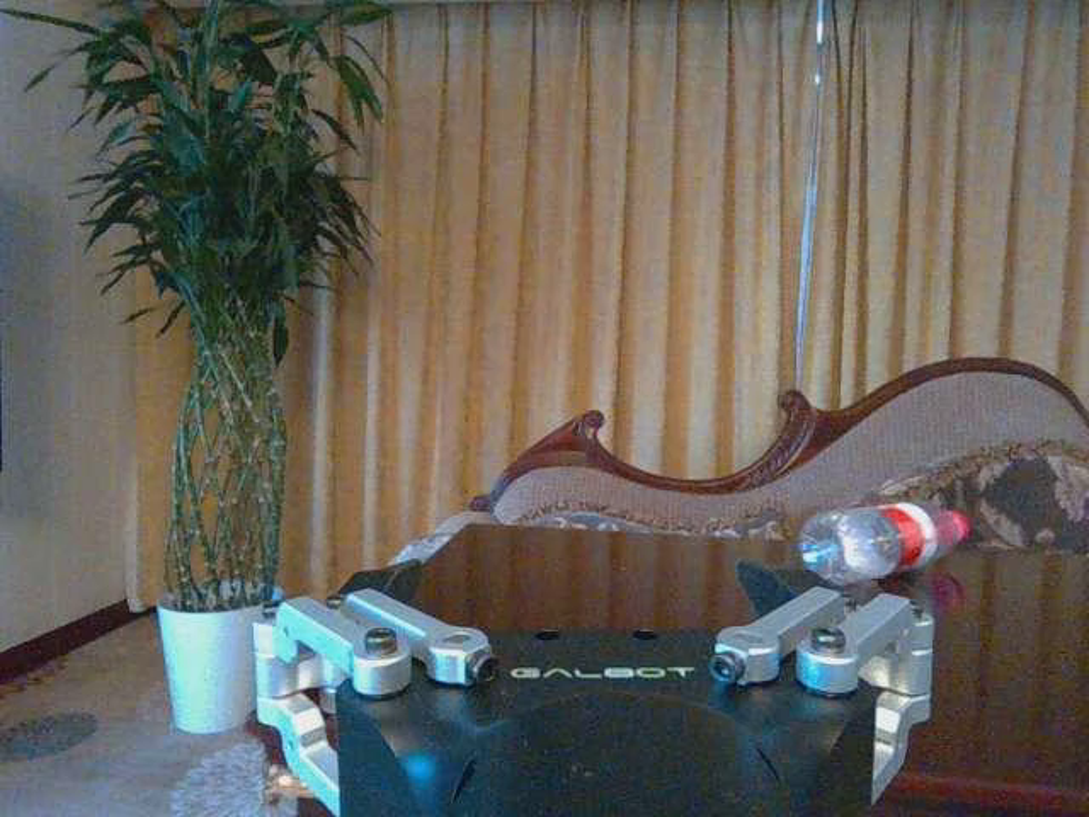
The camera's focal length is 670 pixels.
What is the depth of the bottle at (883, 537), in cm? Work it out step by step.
Actual span ≈ 6.2 cm
Edges: (879, 505), (889, 575)
Apparent span = √((889 - 879)² + (575 - 505)²) = 71 px
Distance = focal length · actual span / apparent span = 670 · 6.2 / 71 = 58.5 cm
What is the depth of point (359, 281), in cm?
250.3
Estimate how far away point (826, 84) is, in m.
2.33
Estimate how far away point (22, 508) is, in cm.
213.0
